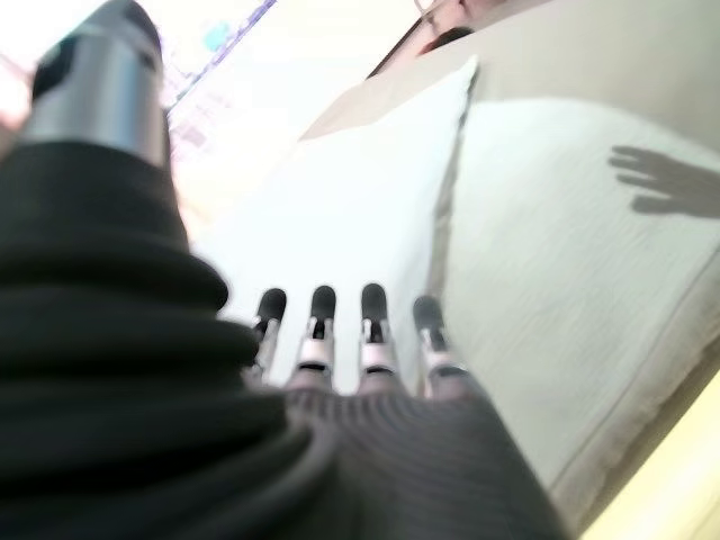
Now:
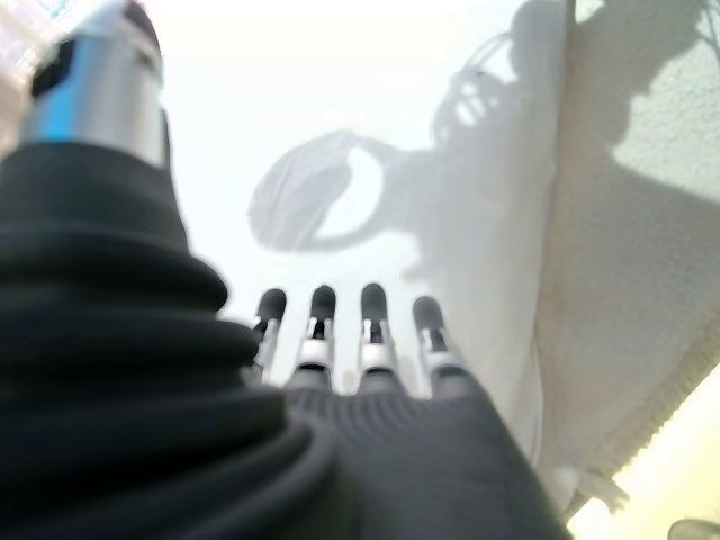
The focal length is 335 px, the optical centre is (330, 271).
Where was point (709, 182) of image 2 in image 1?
[536, 374]
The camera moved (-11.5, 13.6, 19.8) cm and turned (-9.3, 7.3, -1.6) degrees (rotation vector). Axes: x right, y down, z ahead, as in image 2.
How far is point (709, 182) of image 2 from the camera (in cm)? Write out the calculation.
In image 1: (536, 374)
Lens distortion: too large to triangulate
Depth ≈ 27.0 cm
